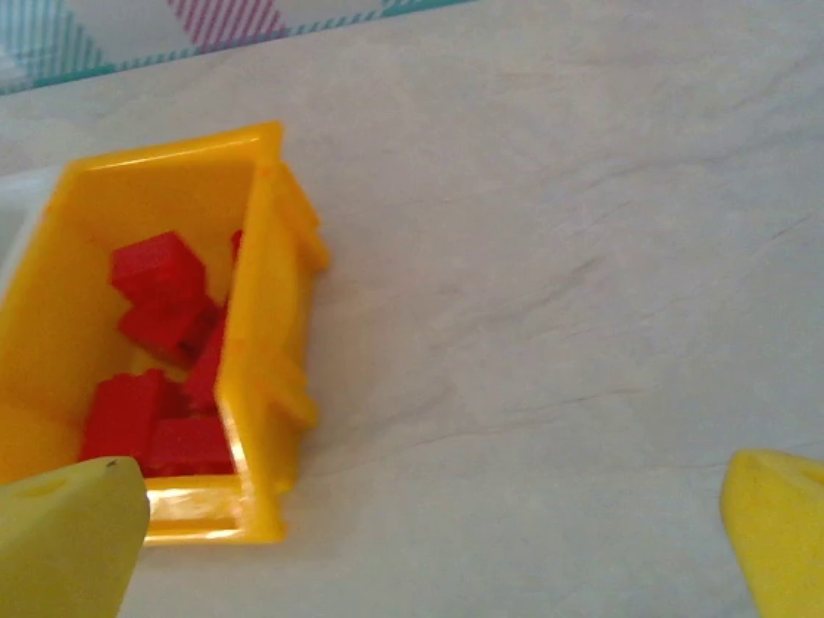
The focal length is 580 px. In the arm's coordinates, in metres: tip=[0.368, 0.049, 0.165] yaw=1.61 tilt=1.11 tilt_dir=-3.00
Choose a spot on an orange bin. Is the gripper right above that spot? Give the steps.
Orange bin: pixel (209, 187)
Where the gripper would land: (517, 600)
Offset right in the image ≈ -0.133 m
Offset up in the image ≈ 0.181 m
Image right, in the arm's axes = (cos(yaw), sin(yaw)) = (cos(1.61), sin(1.61)) = (-0.039, 0.999)
Image up, in the arm's axes = (-sin(yaw), cos(yaw)) = (-0.999, -0.039)
Move = offset right · image right + offset up · image up = -0.133 · (-0.039, 0.999) + 0.181 · (-0.999, -0.039) = (-0.176, -0.140) m
New position = tip + move = (0.368, 0.049) + (-0.176, -0.140) = (0.192, -0.091) m
Distance to move = √((-0.176)² + (-0.140)²) = 0.225 m
Lined up (within 0.02 m)? 0.225 ≥ 0.02, so no
